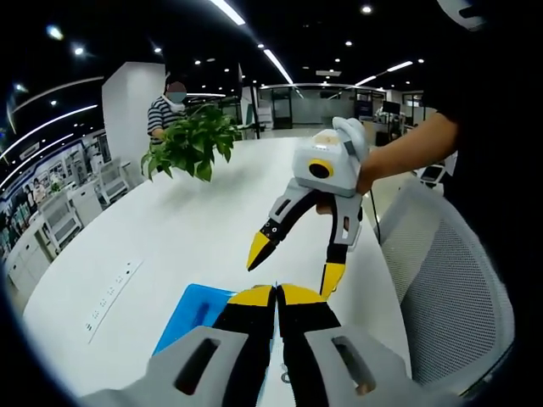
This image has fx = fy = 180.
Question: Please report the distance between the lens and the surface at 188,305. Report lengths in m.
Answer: 0.23

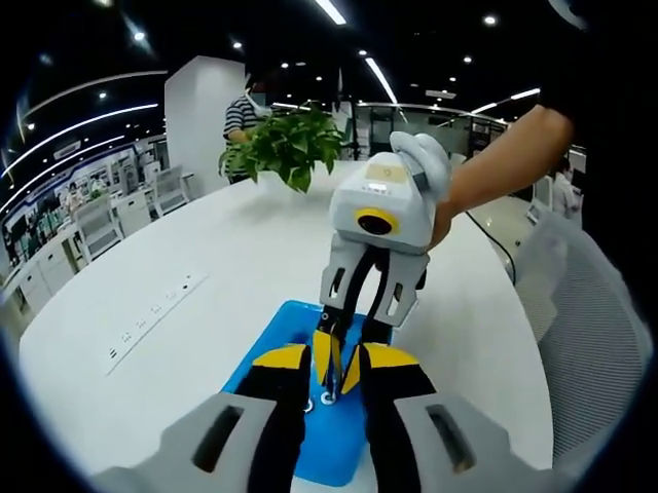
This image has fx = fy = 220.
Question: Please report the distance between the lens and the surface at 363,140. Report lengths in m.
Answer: 5.62

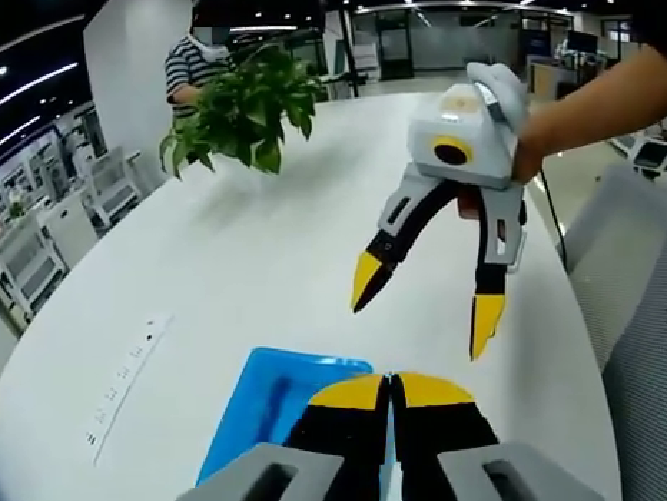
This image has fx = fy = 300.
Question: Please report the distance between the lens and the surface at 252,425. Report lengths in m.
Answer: 0.26

